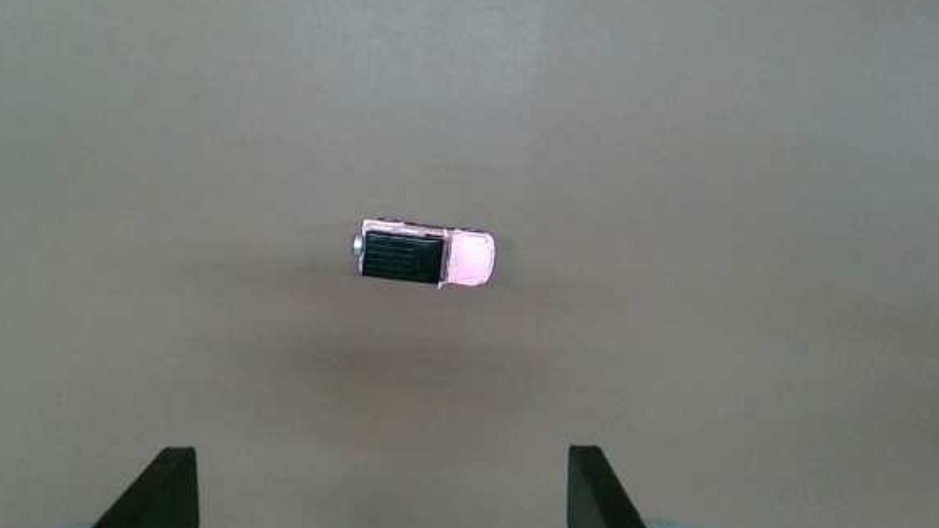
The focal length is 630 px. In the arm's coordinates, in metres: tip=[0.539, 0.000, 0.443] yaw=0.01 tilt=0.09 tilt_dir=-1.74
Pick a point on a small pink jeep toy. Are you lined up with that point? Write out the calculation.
Small pink jeep toy: at (398, 251)
Going straight down, the gripper lands at: (420, 203)
Error right in the image ≈ -0.020 m
Error up in the image ≈ -0.037 m
Image right, in the arm's axes = (cos(yaw), sin(yaw)) = (cos(0.01), sin(0.01)) = (1.000, 0.010)
Image up, in the arm's axes = (-sin(yaw), cos(yaw)) = (-0.010, 1.000)
Move = error right * image right + error up * image up = -0.020 * (1.000, 0.010) + (-0.037) * (-0.010, 1.000) = (-0.020, -0.037) m
New position = tip + move = (0.539, 0.000) + (-0.020, -0.037) = (0.519, -0.037) m
Distance to move = sqrt((-0.020)^2 + (-0.037)^2) = 0.042 m
Lined up (within 0.02 m)? 0.042 >= 0.02, so no
